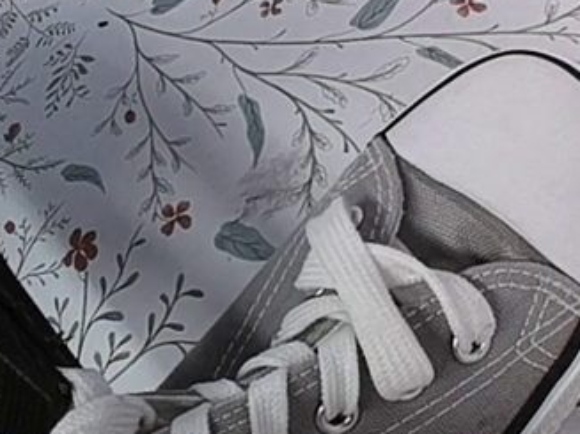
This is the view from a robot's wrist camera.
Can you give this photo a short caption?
A close-up of a grey canvas sneaker.
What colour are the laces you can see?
White
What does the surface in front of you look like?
It is a pale surface printed with red flowers, leaves and branching stems.
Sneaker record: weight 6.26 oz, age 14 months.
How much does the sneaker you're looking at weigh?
The sneaker weighs 6.26 oz.
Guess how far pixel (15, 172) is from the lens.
approximately 27.6cm
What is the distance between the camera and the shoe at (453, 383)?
approximately 12.6cm
